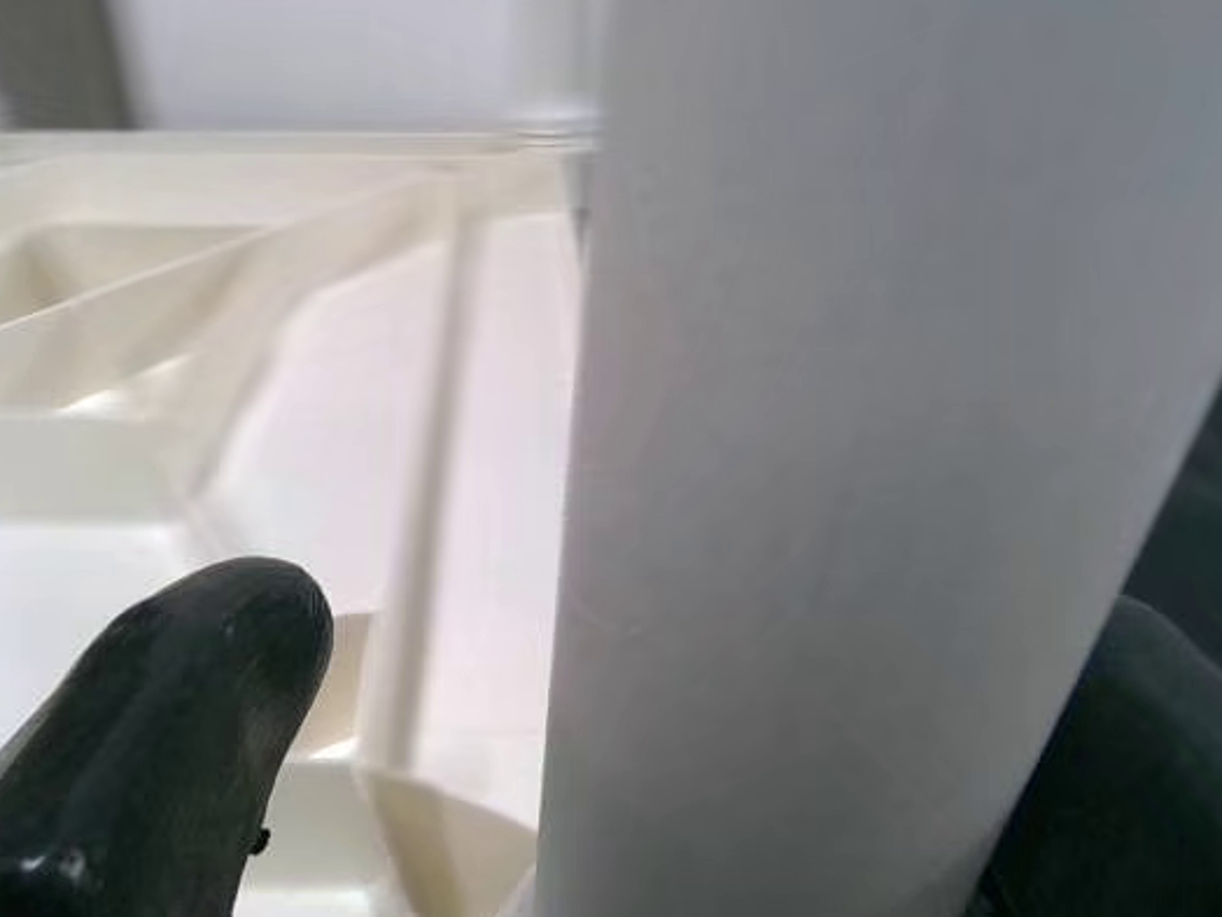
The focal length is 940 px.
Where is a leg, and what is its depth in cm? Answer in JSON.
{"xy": [868, 477], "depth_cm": 5.1}
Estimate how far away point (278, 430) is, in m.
0.273
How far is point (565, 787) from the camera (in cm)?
7.1
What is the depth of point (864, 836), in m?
0.061
